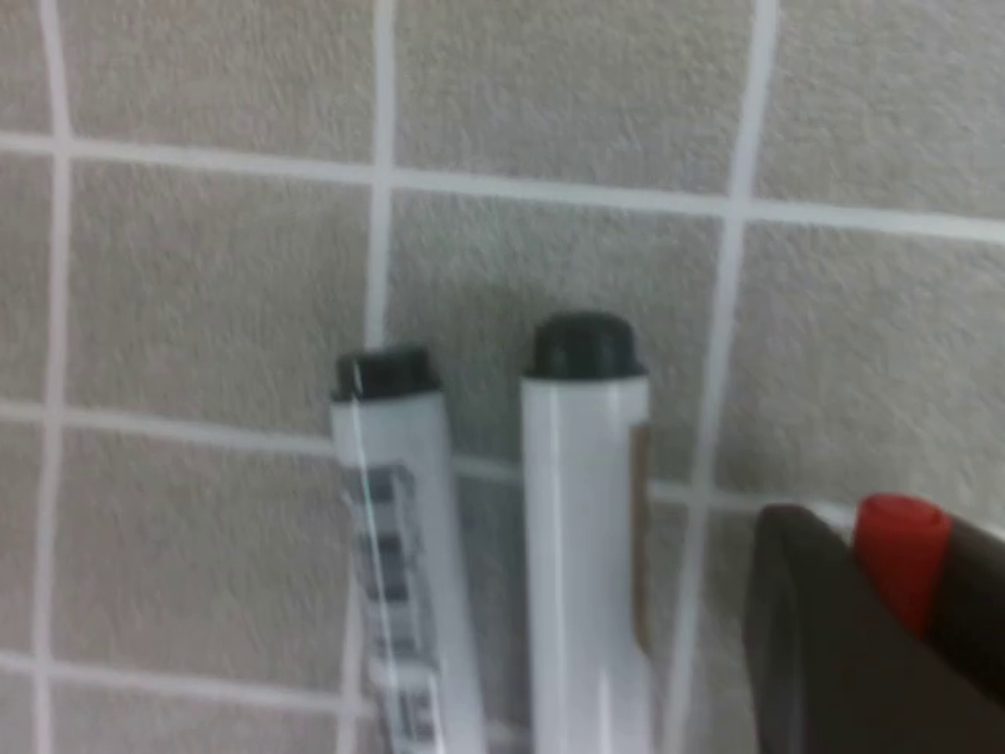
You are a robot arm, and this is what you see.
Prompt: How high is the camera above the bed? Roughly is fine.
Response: About 135 mm

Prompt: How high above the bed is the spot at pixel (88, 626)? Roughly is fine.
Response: About 0 mm

